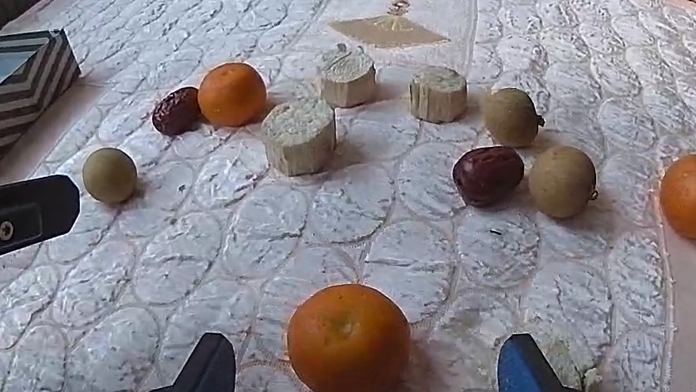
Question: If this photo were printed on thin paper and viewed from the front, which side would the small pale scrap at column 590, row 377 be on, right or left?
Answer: right

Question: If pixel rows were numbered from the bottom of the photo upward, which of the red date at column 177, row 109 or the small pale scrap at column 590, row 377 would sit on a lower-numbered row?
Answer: the small pale scrap

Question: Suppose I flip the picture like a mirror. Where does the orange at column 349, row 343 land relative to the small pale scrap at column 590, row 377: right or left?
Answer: right

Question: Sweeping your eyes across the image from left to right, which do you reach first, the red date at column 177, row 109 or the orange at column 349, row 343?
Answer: the red date

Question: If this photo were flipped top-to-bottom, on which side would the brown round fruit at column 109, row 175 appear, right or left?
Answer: left

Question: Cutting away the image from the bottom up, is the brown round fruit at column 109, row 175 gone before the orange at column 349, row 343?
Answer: no

